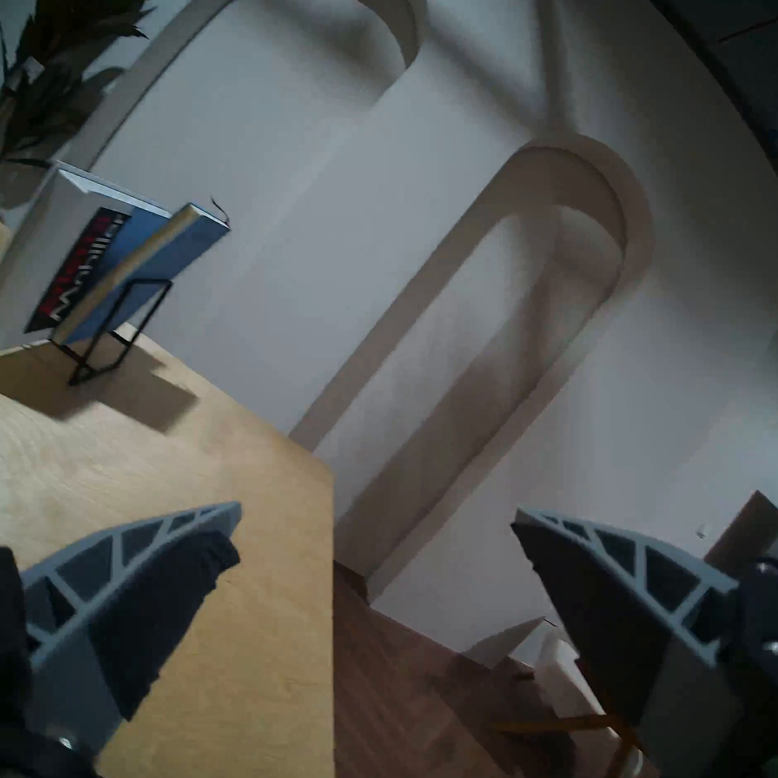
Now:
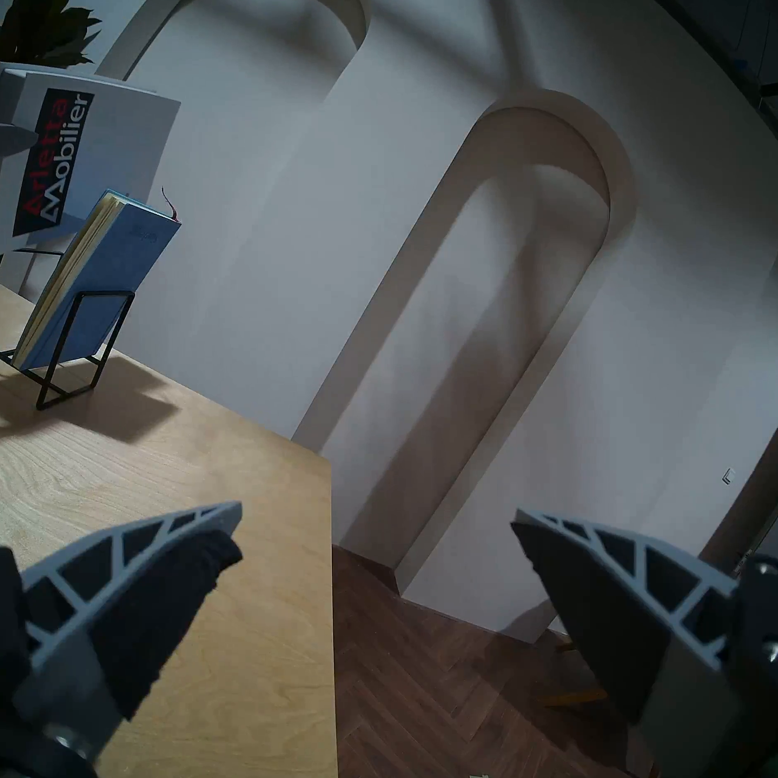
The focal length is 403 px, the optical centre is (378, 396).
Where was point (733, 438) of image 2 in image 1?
[712, 494]
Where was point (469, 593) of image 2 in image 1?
[437, 612]
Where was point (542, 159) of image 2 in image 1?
[567, 201]
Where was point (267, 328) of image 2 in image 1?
[279, 326]
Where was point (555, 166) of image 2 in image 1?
[578, 210]
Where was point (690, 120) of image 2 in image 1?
[715, 183]
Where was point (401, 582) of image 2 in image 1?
[372, 591]
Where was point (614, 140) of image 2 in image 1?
[639, 193]
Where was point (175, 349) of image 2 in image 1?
[184, 333]
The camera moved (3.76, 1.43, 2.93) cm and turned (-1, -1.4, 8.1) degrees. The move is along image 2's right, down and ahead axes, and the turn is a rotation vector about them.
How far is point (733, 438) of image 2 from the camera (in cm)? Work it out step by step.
Same point in image 1: (712, 494)
Lens distortion: too large to triangulate
Depth ≈ 215.8 cm
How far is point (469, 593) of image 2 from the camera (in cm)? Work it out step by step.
Same point in image 1: (437, 612)
Lens distortion: small
With the camera's turn undone = (437, 612) rotated by (1, 1.4, -8.1) degrees = (476, 593)
Shift in x = 476 - 469 = 7 px, too small to triangulate
Depth ≈ 184.9 cm
